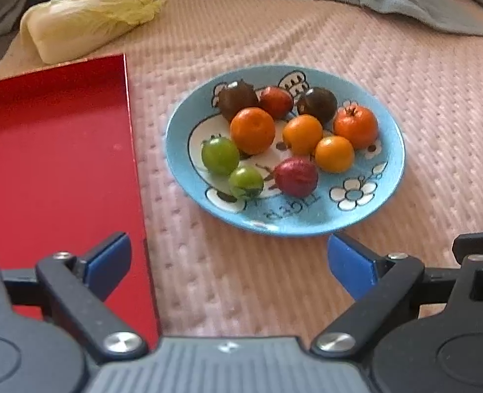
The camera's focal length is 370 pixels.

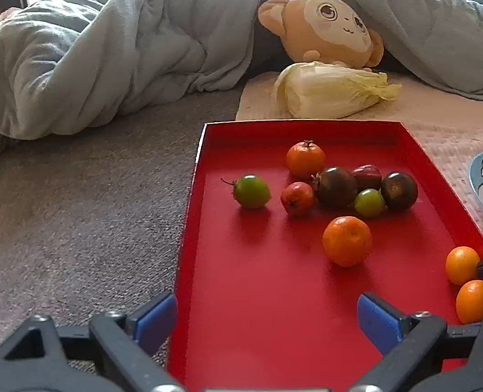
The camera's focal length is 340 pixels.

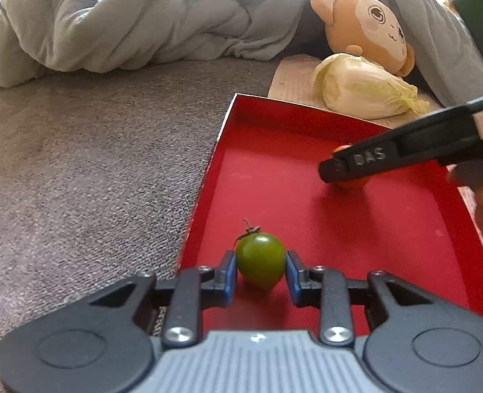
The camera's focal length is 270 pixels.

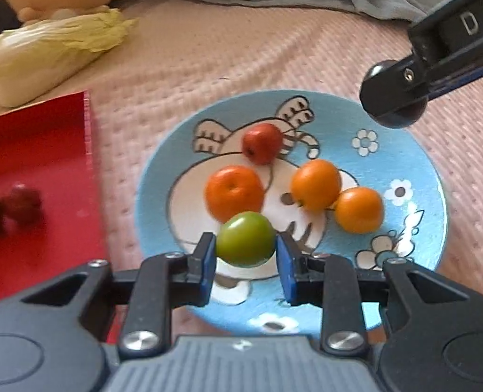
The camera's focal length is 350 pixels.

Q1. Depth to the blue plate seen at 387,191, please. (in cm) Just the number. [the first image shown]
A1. 25.9

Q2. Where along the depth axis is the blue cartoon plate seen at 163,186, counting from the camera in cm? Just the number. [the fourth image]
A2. 23.6

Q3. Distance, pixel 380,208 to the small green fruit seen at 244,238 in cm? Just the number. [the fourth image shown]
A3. 10.6

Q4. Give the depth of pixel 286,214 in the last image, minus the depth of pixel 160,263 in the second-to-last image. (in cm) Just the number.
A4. 6.1

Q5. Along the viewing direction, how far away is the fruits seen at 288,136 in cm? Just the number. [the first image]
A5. 30.3

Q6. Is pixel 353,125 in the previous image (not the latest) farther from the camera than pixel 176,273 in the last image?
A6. yes

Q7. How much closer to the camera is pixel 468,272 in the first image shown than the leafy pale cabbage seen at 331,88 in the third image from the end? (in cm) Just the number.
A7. 34.2

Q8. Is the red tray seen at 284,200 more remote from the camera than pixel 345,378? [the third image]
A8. yes

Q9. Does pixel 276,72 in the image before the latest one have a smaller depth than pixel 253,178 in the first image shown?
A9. no

